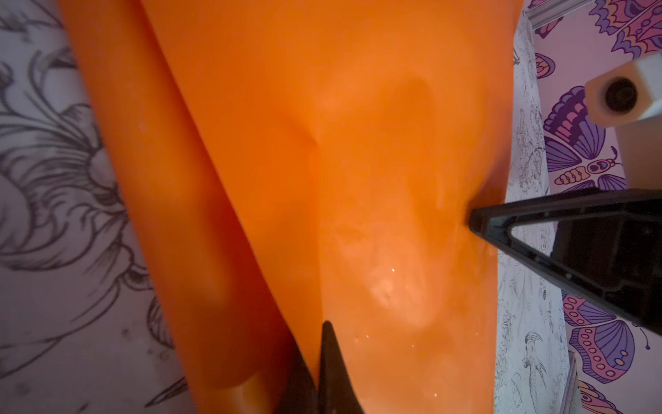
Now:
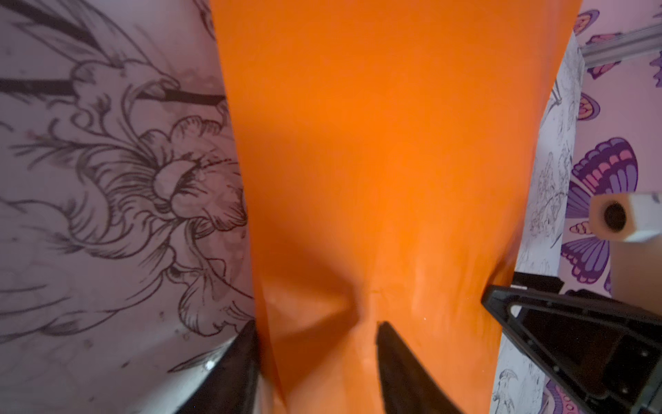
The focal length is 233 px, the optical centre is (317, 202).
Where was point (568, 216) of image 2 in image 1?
[550, 170]
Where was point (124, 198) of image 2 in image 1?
[50, 191]
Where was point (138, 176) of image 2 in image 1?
[66, 162]
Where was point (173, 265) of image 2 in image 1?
[131, 268]
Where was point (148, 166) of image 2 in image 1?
[78, 149]
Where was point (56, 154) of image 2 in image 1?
out of view
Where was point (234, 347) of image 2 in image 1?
moved
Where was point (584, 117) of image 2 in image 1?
[543, 74]
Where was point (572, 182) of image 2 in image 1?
[546, 137]
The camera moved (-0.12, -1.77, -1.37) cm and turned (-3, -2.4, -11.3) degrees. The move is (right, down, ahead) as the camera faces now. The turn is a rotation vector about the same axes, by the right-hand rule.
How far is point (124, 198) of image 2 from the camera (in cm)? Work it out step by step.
In image 1: (50, 191)
Lens distortion: small
Without the rotation = (50, 191) rotated by (3, 2.4, 11.3) degrees = (77, 130)
Parallax in y = 130 − 198 = -68 px
Pixels from centre = 130 − 202 = -72 px
Depth = (focal length × move down − pixels from centre × move ahead) ÷ parallax = (233 × (-1.77) − (-72) × (-1.37)) ÷ (-68) = (-412.41 − 98.64) ÷ (-68) = -511.05 ÷ (-68) = 7.5 cm
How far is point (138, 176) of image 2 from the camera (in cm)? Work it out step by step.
In image 1: (66, 162)
Lens distortion: small
Without the rotation = (66, 162) rotated by (3, 2.4, 11.3) degrees = (96, 105)
Parallax in y = 105 − 176 = -71 px
Pixels from centre = 105 − 202 = -97 px
Depth = (focal length × move down − pixels from centre × move ahead) ÷ parallax = (233 × (-1.77) − (-97) × (-1.37)) ÷ (-71) = (-412.41 − 132.89) ÷ (-71) = -545.3 ÷ (-71) = 7.7 cm
